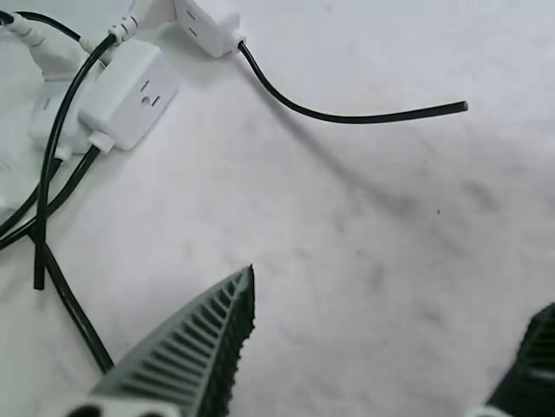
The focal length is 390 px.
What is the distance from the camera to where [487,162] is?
0.178m

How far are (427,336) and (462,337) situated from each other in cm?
1.3

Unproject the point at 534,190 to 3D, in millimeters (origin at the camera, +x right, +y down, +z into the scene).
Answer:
(116, -6, 172)

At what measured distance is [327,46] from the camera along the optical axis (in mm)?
203

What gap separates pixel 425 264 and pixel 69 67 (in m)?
0.185

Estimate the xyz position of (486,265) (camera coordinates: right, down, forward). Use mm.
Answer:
(90, 25, 163)

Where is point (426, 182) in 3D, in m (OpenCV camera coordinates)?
(0.071, -0.010, 0.177)

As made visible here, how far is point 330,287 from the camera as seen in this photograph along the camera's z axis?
6.54 inches

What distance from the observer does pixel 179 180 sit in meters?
0.190

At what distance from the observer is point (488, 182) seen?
0.575 feet

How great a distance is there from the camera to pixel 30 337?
172mm

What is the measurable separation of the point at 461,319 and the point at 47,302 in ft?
0.577

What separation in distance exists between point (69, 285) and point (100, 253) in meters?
0.019

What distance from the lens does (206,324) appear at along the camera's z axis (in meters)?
0.100

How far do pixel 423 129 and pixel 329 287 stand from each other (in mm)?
88

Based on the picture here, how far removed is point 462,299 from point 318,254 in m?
0.060

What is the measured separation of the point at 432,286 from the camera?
0.530ft

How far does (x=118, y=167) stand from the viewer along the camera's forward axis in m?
0.195
